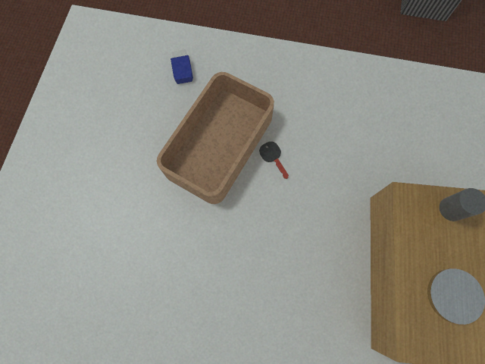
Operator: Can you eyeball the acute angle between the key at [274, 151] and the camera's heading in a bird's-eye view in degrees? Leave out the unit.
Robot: 27
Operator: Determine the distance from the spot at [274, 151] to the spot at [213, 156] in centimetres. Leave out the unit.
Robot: 8.1
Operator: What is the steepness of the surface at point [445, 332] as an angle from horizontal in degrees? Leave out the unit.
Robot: 0
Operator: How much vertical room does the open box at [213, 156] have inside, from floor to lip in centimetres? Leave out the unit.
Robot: 3.7
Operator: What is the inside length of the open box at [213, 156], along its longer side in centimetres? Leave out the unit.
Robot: 14.4
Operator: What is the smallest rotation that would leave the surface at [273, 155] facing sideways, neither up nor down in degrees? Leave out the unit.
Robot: 89
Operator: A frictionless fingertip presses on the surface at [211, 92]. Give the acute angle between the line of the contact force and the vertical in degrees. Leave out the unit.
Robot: 89
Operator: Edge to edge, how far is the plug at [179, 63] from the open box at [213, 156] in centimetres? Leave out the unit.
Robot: 3.8
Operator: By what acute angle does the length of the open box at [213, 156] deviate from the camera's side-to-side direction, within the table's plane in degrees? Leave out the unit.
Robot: 60
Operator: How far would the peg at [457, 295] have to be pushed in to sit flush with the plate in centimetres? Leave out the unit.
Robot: 0.7
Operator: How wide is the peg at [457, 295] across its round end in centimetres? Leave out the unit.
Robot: 5.1
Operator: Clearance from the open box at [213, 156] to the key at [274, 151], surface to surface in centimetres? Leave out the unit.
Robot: 0.6
